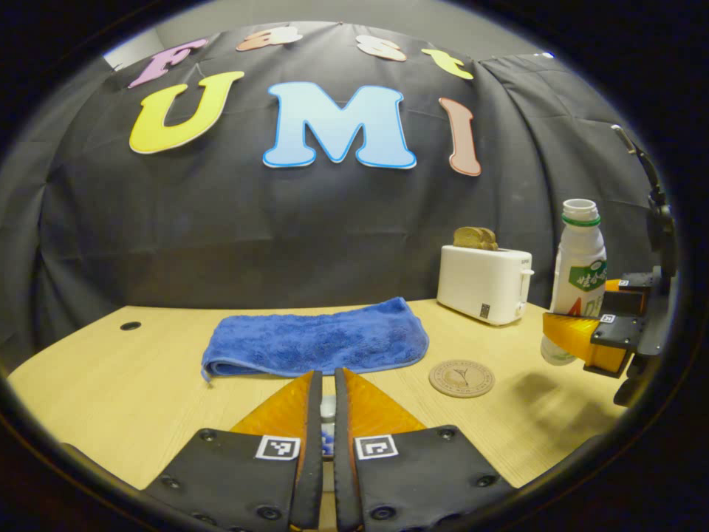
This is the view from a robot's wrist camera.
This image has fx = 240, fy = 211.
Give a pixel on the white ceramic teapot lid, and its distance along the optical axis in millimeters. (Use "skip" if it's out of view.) skip
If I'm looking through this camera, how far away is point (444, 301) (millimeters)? ~607 mm
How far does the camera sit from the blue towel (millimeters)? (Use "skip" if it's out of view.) ~352 mm
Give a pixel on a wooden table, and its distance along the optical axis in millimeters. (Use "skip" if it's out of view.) (146, 377), 211 mm
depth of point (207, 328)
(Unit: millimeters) ~439 mm
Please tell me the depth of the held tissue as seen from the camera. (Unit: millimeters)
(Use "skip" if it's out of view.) skip
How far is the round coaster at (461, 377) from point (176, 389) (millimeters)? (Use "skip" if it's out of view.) ~386 mm
